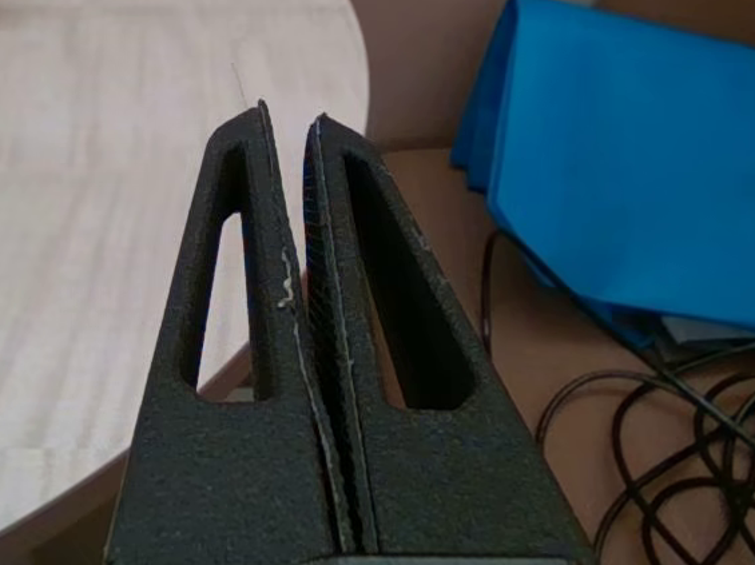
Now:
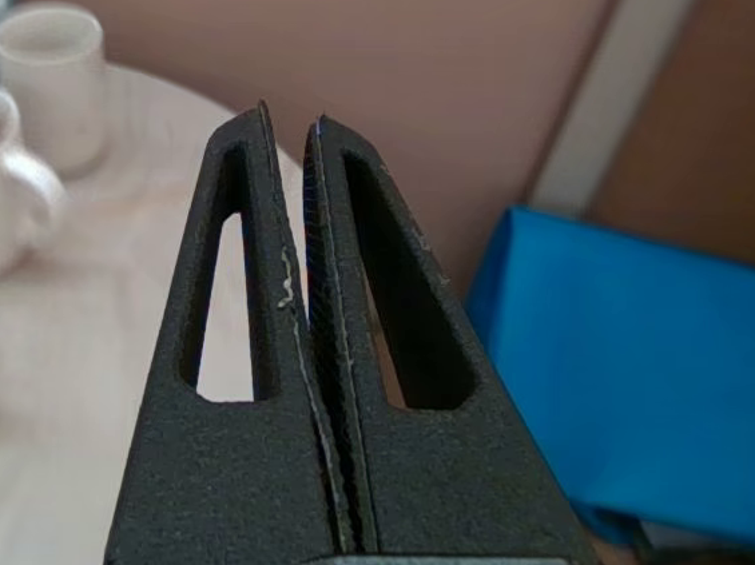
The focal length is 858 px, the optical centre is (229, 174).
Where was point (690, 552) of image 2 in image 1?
[716, 346]
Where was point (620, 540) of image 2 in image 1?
[640, 340]
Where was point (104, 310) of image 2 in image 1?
[51, 48]
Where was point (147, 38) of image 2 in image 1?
out of view
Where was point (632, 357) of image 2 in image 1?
[653, 146]
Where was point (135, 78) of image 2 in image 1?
out of view
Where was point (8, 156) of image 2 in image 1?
out of view
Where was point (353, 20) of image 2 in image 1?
out of view
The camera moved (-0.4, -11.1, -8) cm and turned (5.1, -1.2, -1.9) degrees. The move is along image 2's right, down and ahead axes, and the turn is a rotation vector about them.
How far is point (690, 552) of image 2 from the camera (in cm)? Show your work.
Match in image 1: (716, 346)
Lens distortion: small
Without the rotation = (716, 346) rotated by (-5.1, 1.2, 1.9) degrees = (744, 447)
Parallax in y = 447 − 552 = -105 px
Pixels from centre = 447 − 174 = 273 px
Depth = (focal length × move down − pixels from centre × move ahead) ÷ parallax = (858 × (-11.1) − 273 × (-8)) ÷ (-105) = (-9523.8 − (-2184)) ÷ (-105) = -7339.8 ÷ (-105) = 69.9 cm
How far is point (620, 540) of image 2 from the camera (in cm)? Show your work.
Match in image 1: (640, 340)
Lens distortion: small
Without the rotation = (640, 340) rotated by (-5.1, 1.2, 1.9) degrees = (665, 437)
Parallax in y = 437 − 540 = -103 px
Pixels from centre = 437 − 174 = 263 px
Depth = (focal length × move down − pixels from centre × move ahead) ÷ parallax = (858 × (-11.1) − 263 × (-8)) ÷ (-103) = (-9523.8 − (-2104)) ÷ (-103) = -7419.8 ÷ (-103) = 72.0 cm
